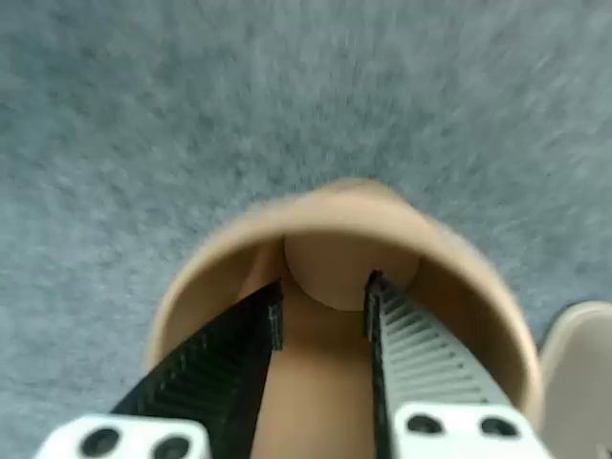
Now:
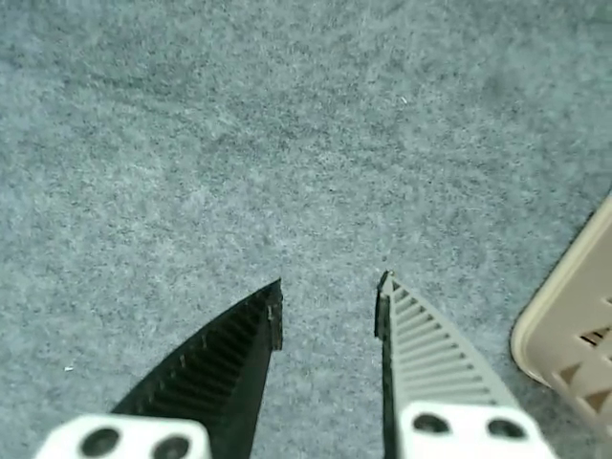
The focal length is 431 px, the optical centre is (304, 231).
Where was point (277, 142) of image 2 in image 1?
hidden
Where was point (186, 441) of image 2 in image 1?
on the gripper
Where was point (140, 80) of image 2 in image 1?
[55, 382]
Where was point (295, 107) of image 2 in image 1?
hidden
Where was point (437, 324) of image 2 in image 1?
on the gripper
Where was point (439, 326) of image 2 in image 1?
on the gripper
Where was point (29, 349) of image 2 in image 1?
out of view
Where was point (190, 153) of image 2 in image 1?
hidden
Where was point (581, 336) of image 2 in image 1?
out of view
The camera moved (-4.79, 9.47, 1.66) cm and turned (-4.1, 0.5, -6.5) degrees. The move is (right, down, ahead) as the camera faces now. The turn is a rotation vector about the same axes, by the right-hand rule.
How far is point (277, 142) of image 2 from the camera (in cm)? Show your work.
Same point in image 1: hidden, so can't triangulate
Depth ≈ 16.9 cm
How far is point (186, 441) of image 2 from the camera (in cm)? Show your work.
Same point in image 1: it moves with the camera, so can't triangulate
Depth ≈ 7.3 cm
